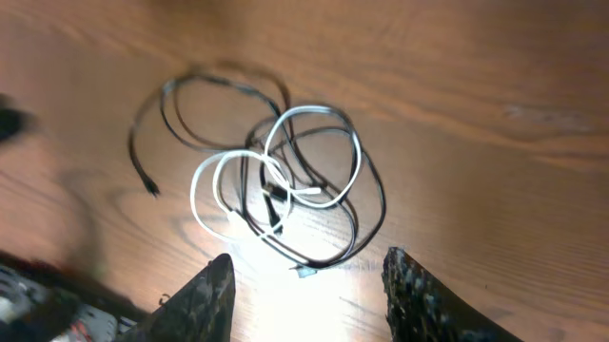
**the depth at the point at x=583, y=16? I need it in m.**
Approximately 0.312 metres.

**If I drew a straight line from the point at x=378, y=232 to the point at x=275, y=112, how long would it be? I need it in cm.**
They're about 19.9 centimetres apart.

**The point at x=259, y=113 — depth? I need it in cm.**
It's 39.7 centimetres away.

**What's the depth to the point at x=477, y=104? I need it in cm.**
That's 34.3 centimetres.

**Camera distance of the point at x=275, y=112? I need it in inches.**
Close to 15.4 inches.

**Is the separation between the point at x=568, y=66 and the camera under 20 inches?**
yes

